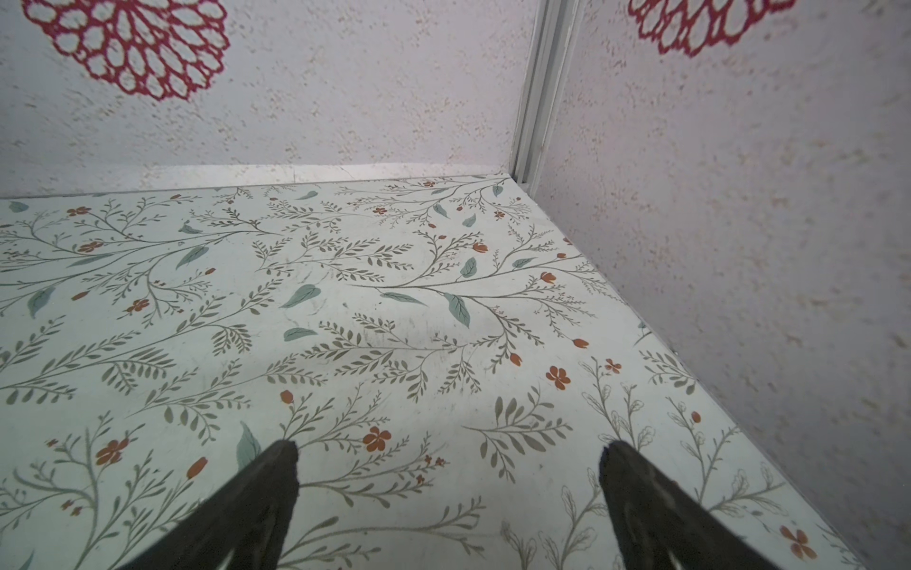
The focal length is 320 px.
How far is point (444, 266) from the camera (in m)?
0.311
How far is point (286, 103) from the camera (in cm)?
40.4
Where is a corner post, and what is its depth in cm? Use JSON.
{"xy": [539, 99], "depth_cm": 44.5}
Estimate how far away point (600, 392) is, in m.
0.223
